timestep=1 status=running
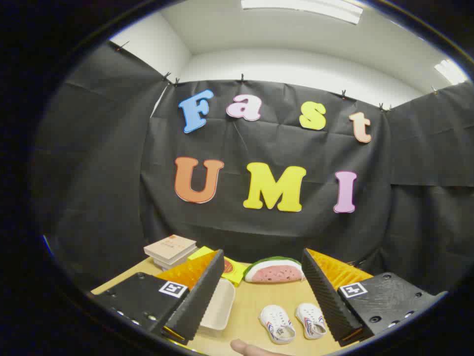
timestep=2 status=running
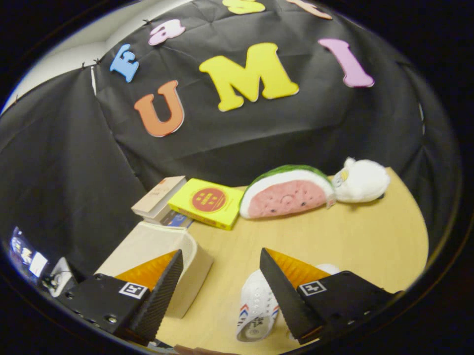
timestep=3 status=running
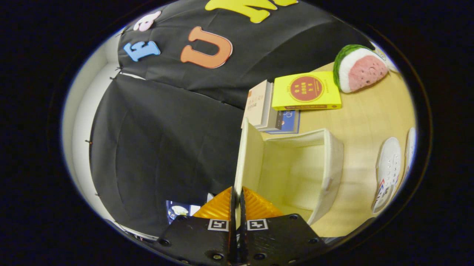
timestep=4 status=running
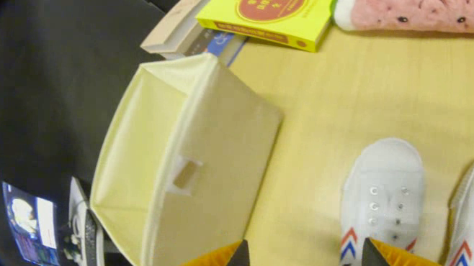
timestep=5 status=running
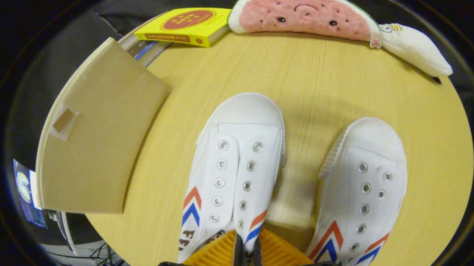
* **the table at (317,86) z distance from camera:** 19.8 cm.
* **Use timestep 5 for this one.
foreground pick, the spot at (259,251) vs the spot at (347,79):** The spot at (259,251).
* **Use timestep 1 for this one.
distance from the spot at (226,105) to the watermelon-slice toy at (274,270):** 117.1 cm.
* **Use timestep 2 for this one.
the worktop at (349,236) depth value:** 30.3 cm.
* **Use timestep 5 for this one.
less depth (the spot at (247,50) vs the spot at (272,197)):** The spot at (272,197).
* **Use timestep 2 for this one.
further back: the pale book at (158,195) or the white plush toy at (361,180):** The pale book.
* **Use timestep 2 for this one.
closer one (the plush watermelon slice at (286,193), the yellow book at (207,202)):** The plush watermelon slice.
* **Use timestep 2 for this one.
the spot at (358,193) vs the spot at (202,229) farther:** The spot at (202,229).
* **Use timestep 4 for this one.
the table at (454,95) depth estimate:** 20.3 cm.
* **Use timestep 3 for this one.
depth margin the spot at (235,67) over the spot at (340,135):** 31.4 cm.
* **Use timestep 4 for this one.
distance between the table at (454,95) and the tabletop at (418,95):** 5.5 cm.
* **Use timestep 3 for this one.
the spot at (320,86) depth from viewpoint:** 32.7 cm.
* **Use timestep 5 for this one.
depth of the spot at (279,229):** 12.9 cm.
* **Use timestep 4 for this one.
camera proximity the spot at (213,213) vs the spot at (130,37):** The spot at (213,213).
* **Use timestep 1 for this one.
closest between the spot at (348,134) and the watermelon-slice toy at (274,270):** The watermelon-slice toy at (274,270).
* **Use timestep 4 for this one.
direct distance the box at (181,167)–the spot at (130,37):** 89.0 cm.
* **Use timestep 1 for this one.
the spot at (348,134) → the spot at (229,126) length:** 83.6 cm.
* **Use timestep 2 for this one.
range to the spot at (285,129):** 61.7 cm.
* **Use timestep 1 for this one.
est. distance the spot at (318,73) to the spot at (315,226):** 143.0 cm.
